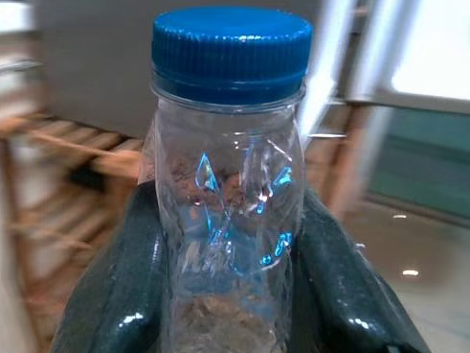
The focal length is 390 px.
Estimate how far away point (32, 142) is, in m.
0.617
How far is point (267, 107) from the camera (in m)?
0.067
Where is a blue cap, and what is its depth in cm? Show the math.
Position in the image: (224, 56)
Opposite edges: (152, 56), (308, 56)
Size in pixels = 308 - 152 = 156 px
Actual size ~ 2.7 cm
Distance = focal length * actual size / size in pixels = 390 * 2.7 / 156 = 6.8 cm
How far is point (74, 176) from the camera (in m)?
0.709
